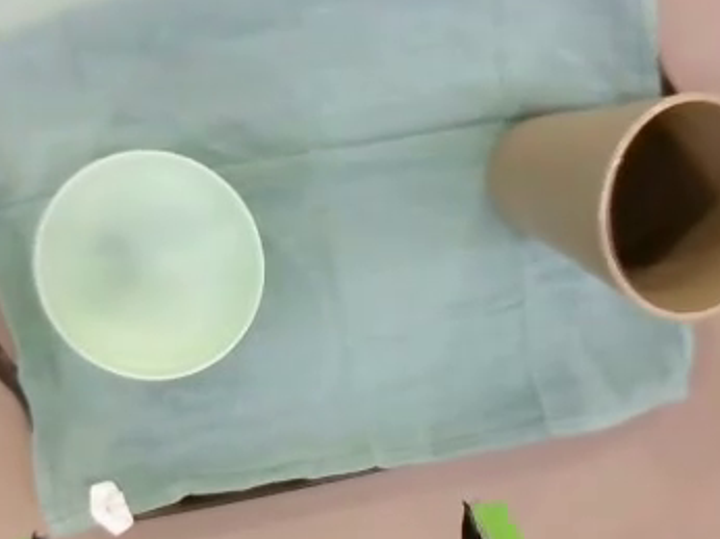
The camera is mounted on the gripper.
To centre the tall brown cup in the frame, would a left or right pan of the camera help?
A: right
B: left
Answer: A: right
Mirror this picture across its vertical midline: is the tall brown cup now left or right of centre?
A: right
B: left
Answer: B: left
